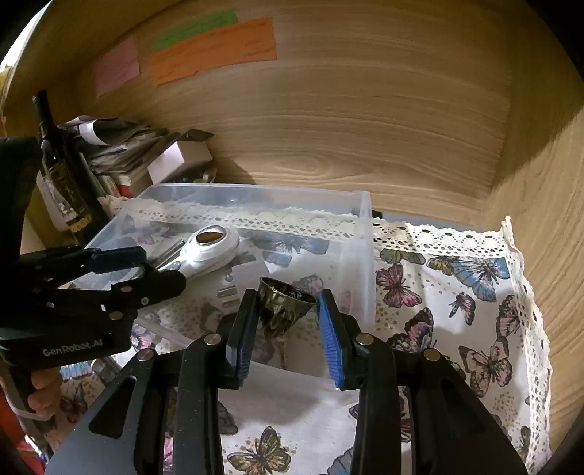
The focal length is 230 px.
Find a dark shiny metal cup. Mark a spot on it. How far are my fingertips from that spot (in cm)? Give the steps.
Where the fingertips would meet: pixel (288, 304), depth ≈ 12.9 cm
Dark shiny metal cup: pixel (285, 303), depth ≈ 11.1 cm
Ahead = object depth - fingertip depth = 11.1 - 12.9 = -1.8 cm
Right of the fingertips ≈ -0.2 cm
Down from the fingertips ≈ -0.6 cm
Distance = √(ahead² + right² + down²) = √((-1.8)² + (-0.2)² + (-0.6)²) = 1.9 cm
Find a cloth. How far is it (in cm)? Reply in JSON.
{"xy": [456, 292], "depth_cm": 18.0}
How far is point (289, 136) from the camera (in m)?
0.280
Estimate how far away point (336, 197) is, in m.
0.199
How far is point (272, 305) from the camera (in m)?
0.112
